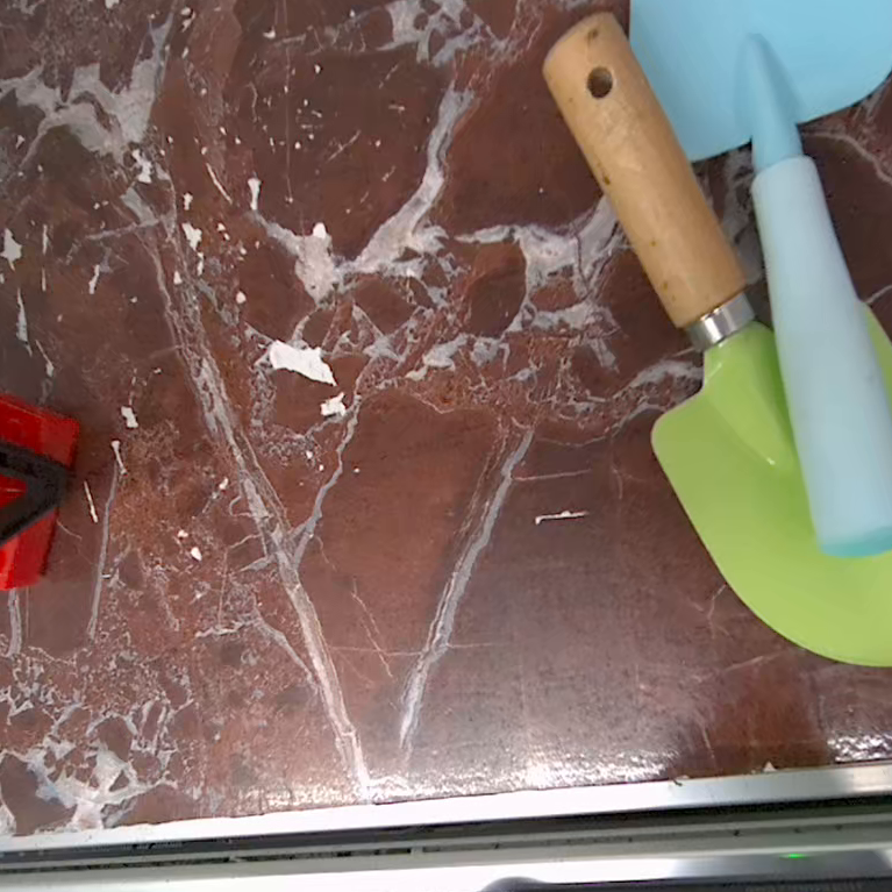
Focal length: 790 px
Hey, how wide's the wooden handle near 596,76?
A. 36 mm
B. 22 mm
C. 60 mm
B
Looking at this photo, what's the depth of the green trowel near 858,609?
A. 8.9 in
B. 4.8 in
A
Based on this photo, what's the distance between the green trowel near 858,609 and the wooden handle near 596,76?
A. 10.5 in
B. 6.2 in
B
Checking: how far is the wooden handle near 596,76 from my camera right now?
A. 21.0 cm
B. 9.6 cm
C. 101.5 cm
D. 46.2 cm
A
